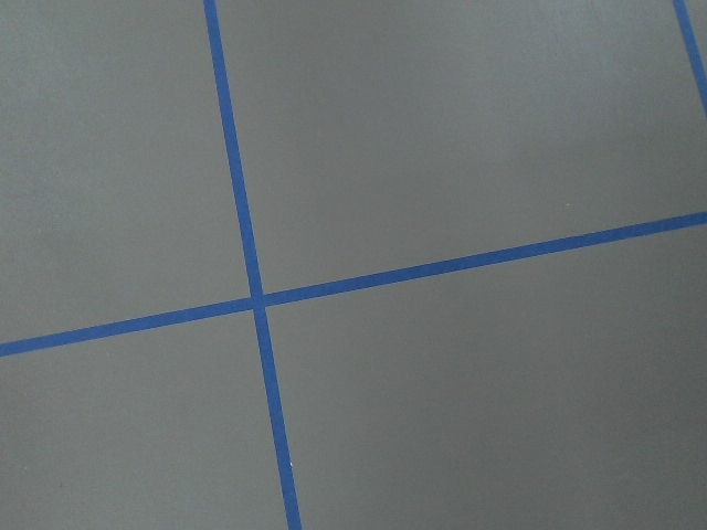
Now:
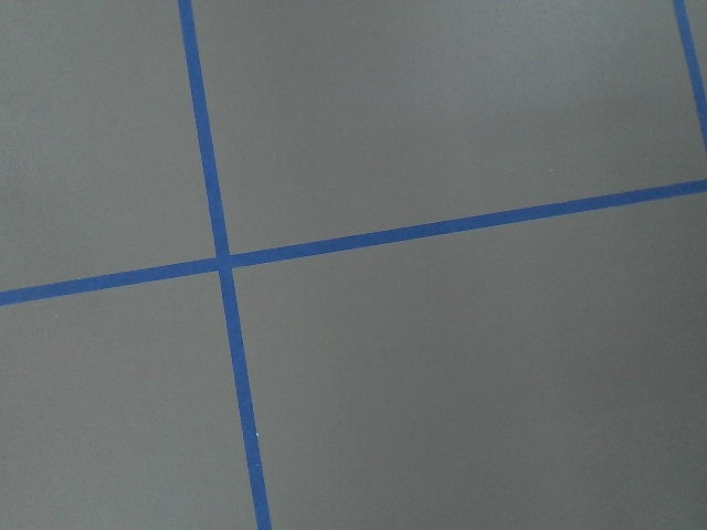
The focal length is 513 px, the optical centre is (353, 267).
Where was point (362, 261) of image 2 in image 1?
[387, 297]
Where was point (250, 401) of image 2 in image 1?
[284, 432]
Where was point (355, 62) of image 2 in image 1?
[375, 111]
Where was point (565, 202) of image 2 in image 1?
[582, 235]
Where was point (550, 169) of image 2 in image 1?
[566, 204]
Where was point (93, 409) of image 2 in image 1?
[140, 440]
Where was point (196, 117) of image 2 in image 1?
[230, 168]
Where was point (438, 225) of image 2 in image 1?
[458, 261]
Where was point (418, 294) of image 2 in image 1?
[441, 327]
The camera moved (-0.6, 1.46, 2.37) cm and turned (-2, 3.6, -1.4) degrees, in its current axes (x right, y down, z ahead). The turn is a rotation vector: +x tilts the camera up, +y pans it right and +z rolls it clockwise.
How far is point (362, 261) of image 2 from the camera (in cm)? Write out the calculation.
Same point in image 1: (387, 297)
Lens distortion: small
Corrected for the turn = (387, 297) rotated by (2, -3.6, 1.4) degrees = (354, 279)
Shift in y = 279 - 261 = 18 px
Pixels from centre = 279 - 267 = 12 px
Depth = (focal length * move down - pixels from centre * move ahead) / shift = (513 * 1.46 - 12 * 2.37) / 18 = (748.98 - 28.44) / 18 = 720.54 / 18 = 40.0 cm
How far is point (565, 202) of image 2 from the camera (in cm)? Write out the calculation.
Same point in image 1: (582, 235)
Lens distortion: small
Corrected for the turn = (582, 235) rotated by (2, -3.6, 1.4) degrees = (546, 223)
Shift in y = 223 - 202 = 21 px
Pixels from centre = 223 - 267 = -44 px
Depth = (focal length * move down - pixels from centre * move ahead) / shift = (513 * 1.46 - (-44) * 2.37) / 21 = (748.98 - (-104.28)) / 21 = 853.26 / 21 = 40.6 cm
